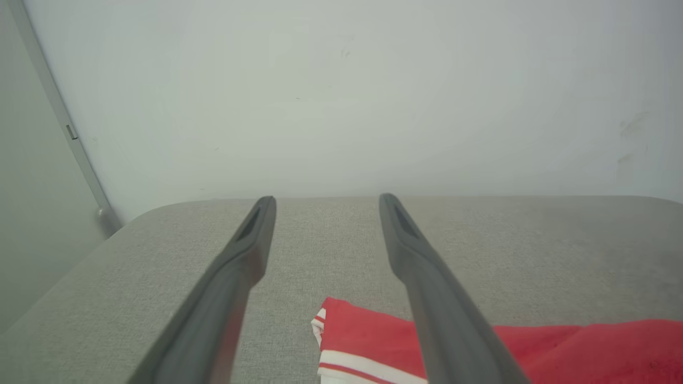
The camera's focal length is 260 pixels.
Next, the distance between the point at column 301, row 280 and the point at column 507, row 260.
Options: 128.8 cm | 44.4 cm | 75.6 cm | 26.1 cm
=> 26.1 cm
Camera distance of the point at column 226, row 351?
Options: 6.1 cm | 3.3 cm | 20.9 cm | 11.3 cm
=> 6.1 cm
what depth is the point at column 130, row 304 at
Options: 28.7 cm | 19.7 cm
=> 28.7 cm
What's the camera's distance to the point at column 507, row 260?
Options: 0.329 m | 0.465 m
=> 0.329 m
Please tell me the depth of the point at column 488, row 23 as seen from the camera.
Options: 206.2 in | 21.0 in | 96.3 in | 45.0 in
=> 21.0 in
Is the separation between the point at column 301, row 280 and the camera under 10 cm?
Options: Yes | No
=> No
